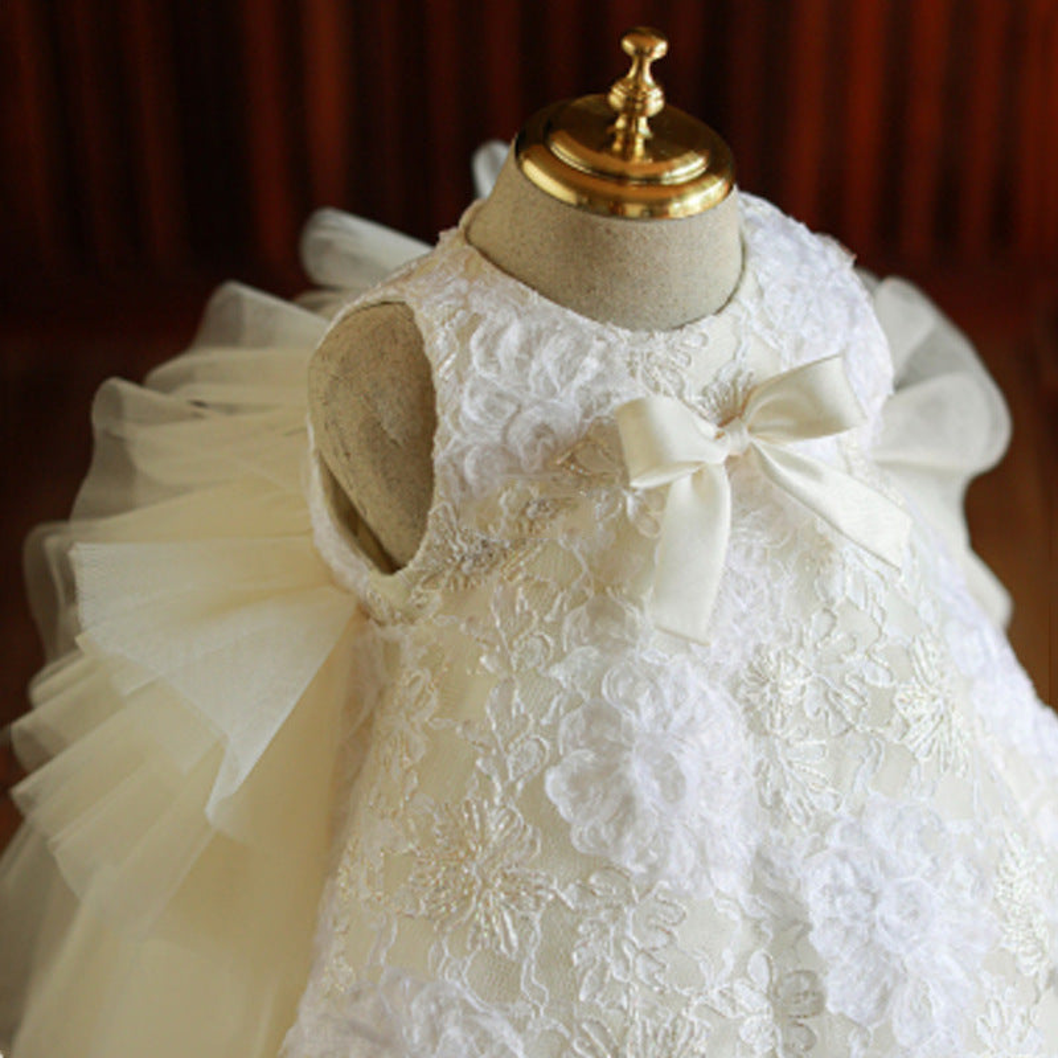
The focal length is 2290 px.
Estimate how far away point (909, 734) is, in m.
0.838
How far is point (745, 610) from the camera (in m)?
0.832
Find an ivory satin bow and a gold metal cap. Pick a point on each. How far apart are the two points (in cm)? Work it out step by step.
Ivory satin bow: at (709, 488), depth ≈ 82.0 cm
Gold metal cap: at (626, 146), depth ≈ 82.7 cm
Offset across the image ≈ 12.7 cm
Depth offset = 82.7 − 82.0 = 0.7 cm
Straight-line distance = √(offset across the image² + depth offset²) = √(12.7² + 0.7²) = 12.7 cm
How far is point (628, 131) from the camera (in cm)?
83.1
